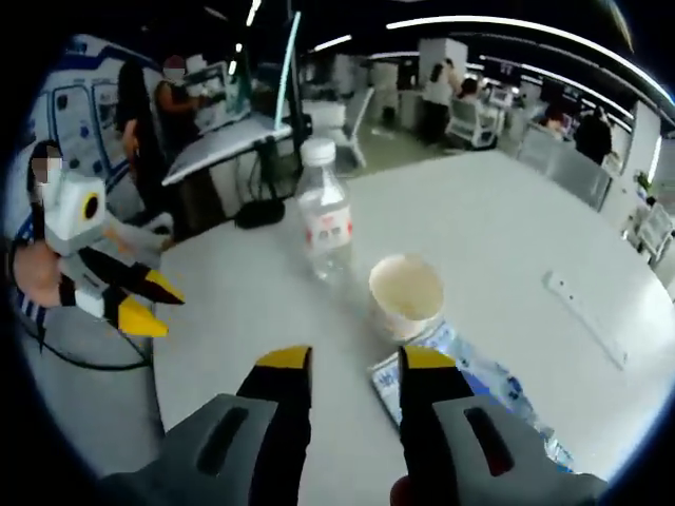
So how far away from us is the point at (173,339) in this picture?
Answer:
22.1 centimeters.
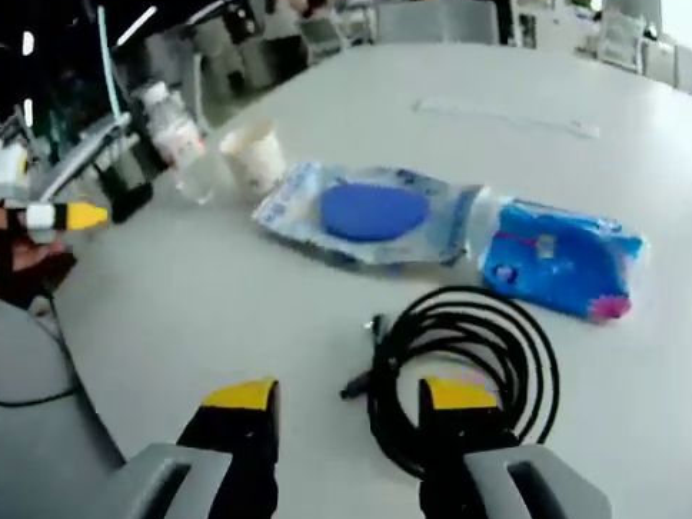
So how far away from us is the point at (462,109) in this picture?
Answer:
40.0 centimeters.
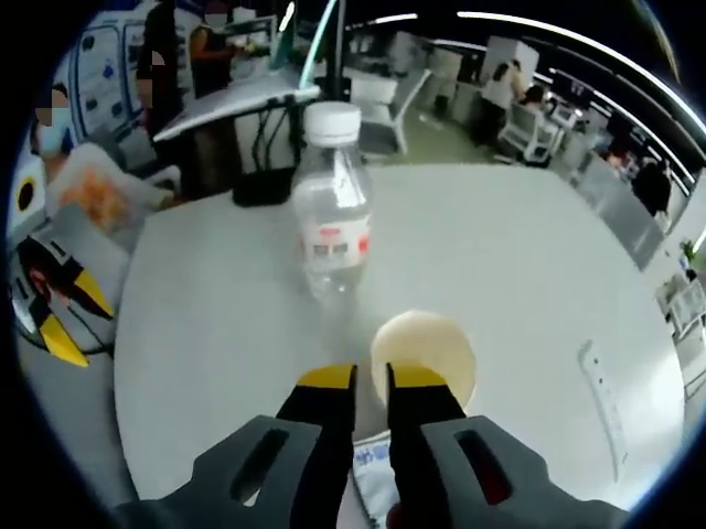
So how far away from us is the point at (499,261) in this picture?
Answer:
28.4 centimeters.
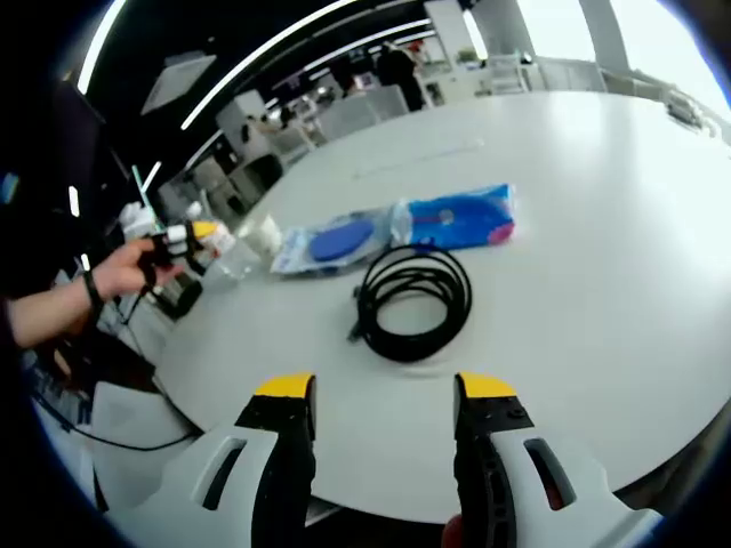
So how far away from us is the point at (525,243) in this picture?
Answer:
22.5 centimeters.
